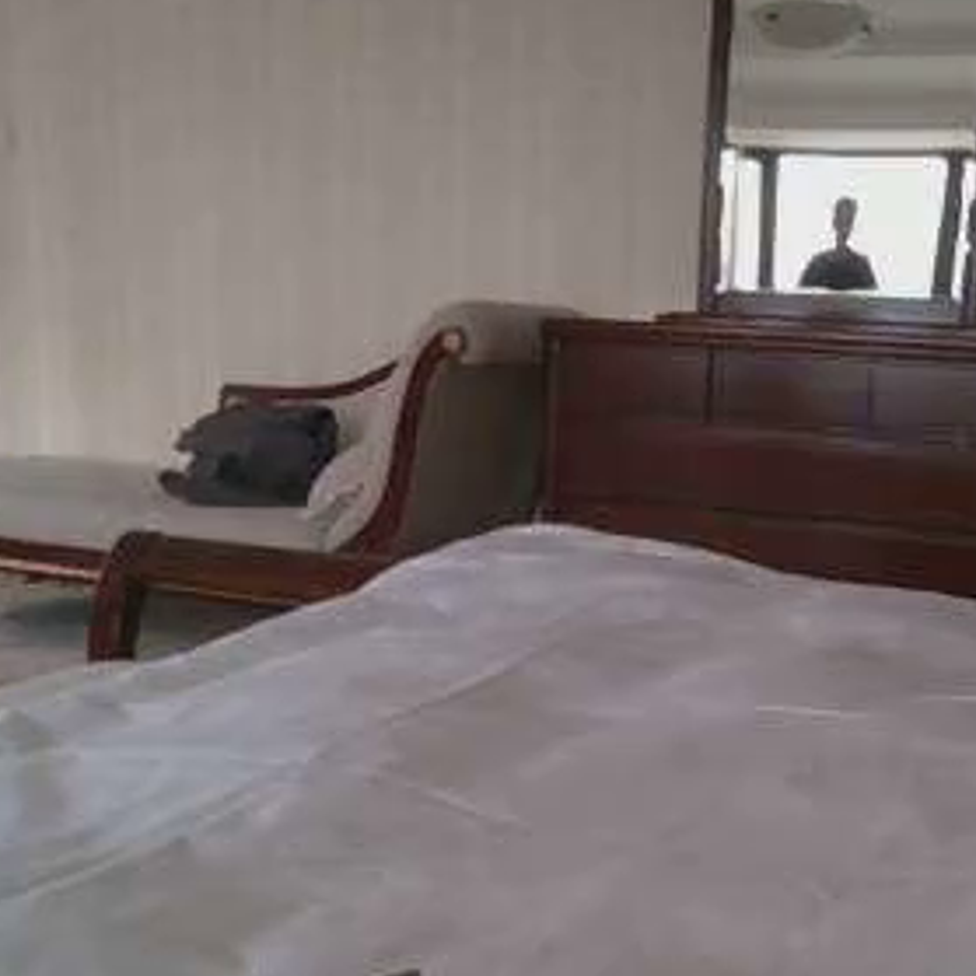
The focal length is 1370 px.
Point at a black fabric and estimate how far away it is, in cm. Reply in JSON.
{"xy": [260, 456], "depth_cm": 332.6}
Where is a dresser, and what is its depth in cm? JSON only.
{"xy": [820, 449], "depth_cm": 295.4}
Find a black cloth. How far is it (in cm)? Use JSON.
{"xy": [834, 271], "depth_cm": 329.8}
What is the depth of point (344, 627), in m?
1.178
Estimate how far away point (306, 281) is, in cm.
379.0
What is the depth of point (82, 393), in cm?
410.8
